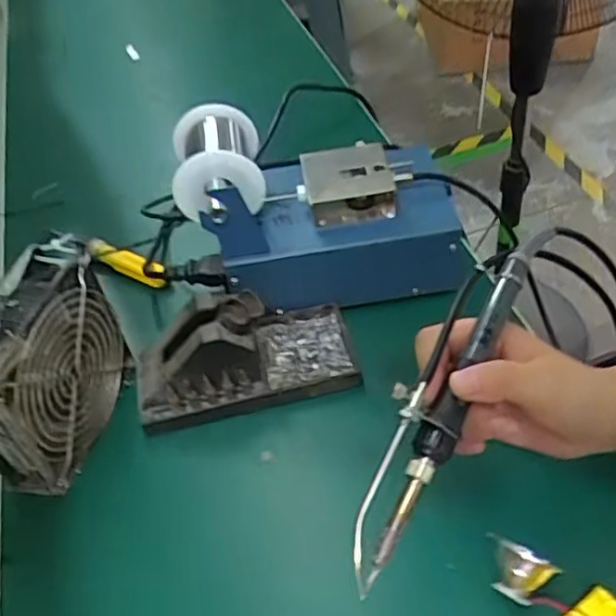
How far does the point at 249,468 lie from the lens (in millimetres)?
469

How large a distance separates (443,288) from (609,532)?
21.3cm

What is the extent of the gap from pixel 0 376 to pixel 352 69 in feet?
5.53

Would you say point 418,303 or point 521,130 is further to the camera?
point 521,130

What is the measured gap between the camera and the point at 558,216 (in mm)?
1569

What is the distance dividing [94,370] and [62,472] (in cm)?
7.0

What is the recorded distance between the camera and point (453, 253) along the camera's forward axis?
0.49 metres

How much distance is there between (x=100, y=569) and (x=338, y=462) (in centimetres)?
16.9

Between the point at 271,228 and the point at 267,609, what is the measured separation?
0.26 metres

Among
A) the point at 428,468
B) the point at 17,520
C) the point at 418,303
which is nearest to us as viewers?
the point at 428,468

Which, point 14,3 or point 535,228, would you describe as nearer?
point 14,3

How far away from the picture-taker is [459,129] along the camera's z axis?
1.74 meters

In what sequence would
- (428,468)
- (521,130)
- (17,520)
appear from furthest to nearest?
1. (521,130)
2. (17,520)
3. (428,468)

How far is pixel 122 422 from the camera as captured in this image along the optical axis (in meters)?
0.49

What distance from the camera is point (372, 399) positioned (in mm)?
473

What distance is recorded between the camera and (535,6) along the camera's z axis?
0.84 metres

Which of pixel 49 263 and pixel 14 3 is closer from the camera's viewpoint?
pixel 49 263

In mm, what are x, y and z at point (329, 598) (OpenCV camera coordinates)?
(13, 180, 415)

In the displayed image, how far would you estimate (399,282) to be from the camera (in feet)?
1.70

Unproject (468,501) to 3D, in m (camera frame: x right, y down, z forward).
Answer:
(0.101, 0.121, 0.420)

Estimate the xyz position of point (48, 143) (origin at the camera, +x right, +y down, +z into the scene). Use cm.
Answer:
(-38.7, -24.6, 100.5)

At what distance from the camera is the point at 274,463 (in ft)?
1.53

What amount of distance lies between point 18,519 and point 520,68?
2.650 feet
